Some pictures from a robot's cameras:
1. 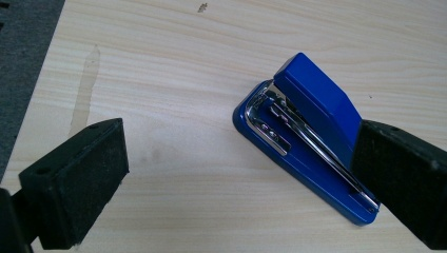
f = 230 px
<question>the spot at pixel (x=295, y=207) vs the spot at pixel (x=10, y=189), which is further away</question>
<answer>The spot at pixel (x=295, y=207).</answer>
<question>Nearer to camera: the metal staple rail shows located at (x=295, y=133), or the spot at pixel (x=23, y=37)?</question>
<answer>The metal staple rail shows located at (x=295, y=133).</answer>
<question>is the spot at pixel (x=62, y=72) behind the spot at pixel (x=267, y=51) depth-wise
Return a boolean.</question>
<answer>False</answer>
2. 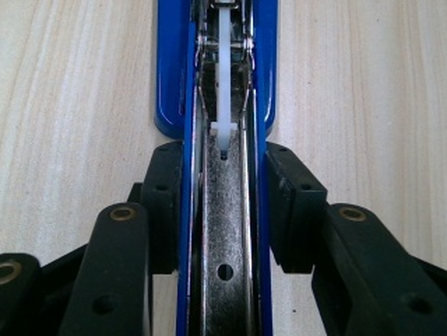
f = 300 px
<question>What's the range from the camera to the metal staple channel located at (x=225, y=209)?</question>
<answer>79 millimetres.</answer>
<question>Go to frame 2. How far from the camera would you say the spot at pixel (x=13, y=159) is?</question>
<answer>113 millimetres.</answer>
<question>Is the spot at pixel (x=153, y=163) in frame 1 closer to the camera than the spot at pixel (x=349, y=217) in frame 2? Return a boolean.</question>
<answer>False</answer>
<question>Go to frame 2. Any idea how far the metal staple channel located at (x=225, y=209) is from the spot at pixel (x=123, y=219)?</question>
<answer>27 millimetres.</answer>
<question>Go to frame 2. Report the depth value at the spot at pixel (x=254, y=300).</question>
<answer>72 millimetres.</answer>
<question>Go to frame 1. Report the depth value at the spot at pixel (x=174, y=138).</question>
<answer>163 millimetres.</answer>
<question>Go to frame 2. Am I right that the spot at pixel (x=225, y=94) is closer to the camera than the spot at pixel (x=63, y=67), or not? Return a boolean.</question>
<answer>True</answer>
